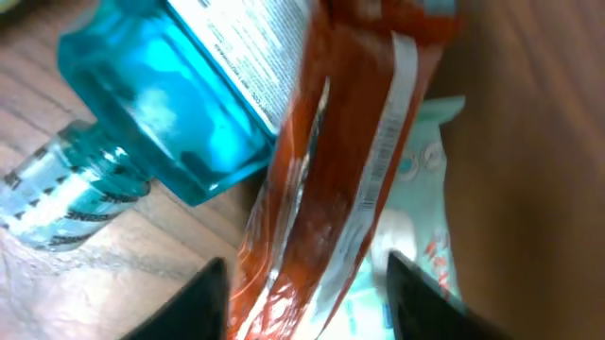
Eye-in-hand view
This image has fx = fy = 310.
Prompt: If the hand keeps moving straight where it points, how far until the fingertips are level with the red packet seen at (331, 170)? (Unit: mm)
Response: Roughly 7 mm.

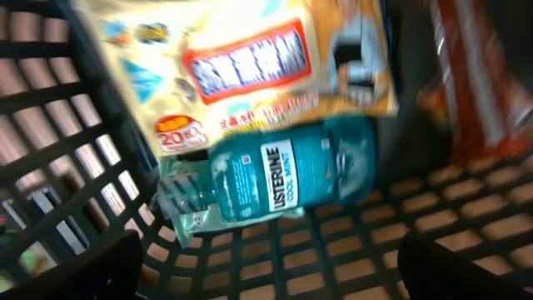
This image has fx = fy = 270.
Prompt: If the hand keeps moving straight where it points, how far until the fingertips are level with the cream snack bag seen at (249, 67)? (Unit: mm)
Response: Roughly 126 mm.

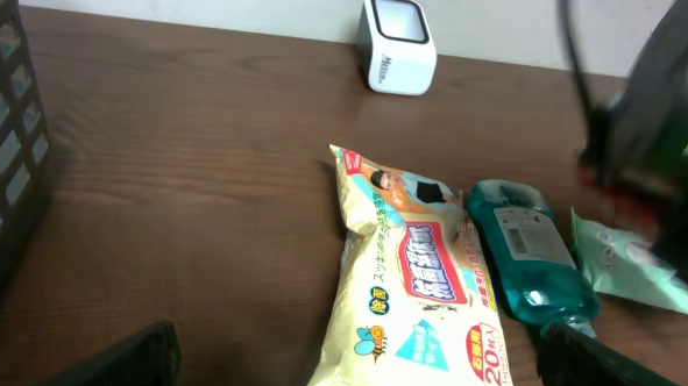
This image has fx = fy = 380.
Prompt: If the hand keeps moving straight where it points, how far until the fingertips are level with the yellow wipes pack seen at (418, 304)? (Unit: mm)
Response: Roughly 101 mm.

